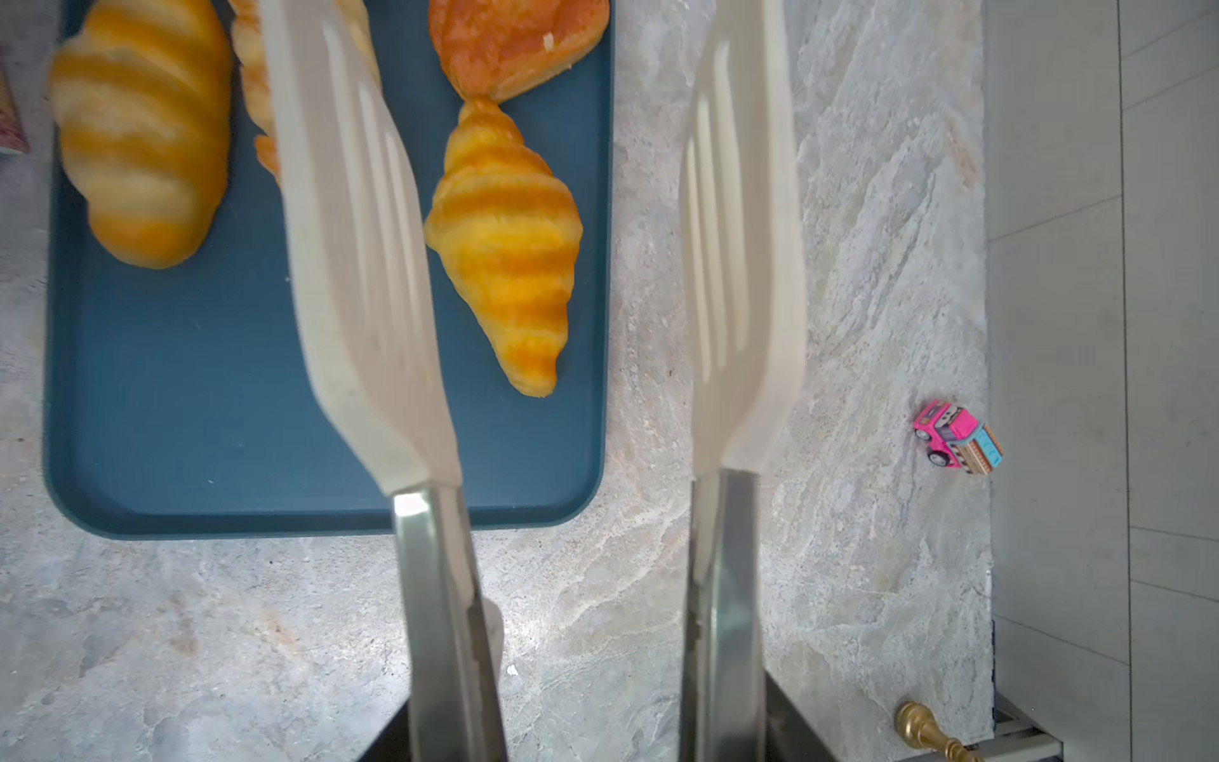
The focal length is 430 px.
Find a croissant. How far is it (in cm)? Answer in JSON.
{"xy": [501, 228], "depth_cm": 20.9}
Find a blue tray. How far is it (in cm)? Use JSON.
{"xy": [192, 442], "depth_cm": 21.9}
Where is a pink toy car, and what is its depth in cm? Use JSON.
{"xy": [962, 446], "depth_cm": 30.5}
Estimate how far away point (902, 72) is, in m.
0.334
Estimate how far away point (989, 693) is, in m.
0.347
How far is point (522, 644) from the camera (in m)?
0.260
